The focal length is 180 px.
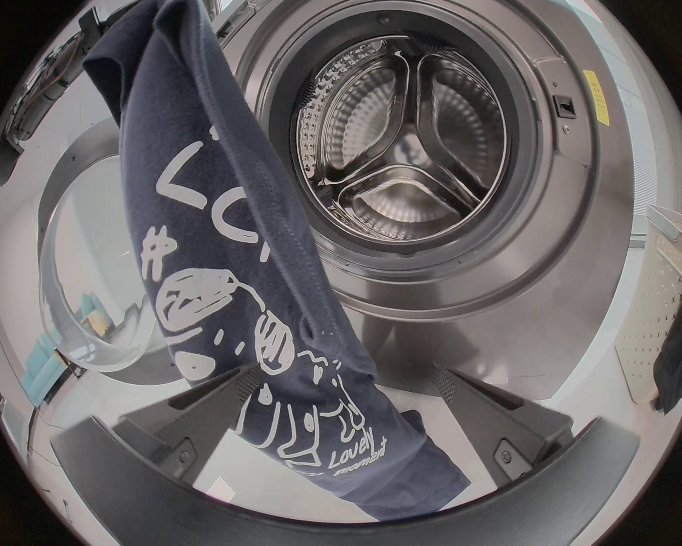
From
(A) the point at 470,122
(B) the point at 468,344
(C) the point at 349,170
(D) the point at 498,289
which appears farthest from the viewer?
(C) the point at 349,170

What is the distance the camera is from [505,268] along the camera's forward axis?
0.503ft

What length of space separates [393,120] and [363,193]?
0.664 feet

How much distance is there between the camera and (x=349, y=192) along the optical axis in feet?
1.64

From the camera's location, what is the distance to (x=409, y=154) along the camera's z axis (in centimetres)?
36.8

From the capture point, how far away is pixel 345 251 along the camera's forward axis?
0.815 ft

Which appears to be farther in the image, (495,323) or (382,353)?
(382,353)

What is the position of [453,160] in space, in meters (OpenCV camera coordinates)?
(0.244, -0.248, 0.331)

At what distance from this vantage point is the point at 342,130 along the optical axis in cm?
41.1

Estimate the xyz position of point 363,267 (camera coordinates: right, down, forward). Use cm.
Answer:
(2.7, -0.6, 24.0)

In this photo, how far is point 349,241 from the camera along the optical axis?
11.22 inches

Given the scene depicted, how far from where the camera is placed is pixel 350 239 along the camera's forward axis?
289 millimetres

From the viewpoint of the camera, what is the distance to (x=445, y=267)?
186 mm

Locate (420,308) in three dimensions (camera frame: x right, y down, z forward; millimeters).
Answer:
(102, 48, 228)

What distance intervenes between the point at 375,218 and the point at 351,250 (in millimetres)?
287

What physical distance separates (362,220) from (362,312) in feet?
1.03

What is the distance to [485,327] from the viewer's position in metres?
0.19

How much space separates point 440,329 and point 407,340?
0.187 ft

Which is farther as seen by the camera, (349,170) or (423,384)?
(349,170)

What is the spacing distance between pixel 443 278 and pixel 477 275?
3.8 cm

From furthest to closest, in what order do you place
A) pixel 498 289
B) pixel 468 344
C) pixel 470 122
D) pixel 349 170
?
pixel 349 170 > pixel 470 122 > pixel 468 344 > pixel 498 289

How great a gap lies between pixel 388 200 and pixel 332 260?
0.30m
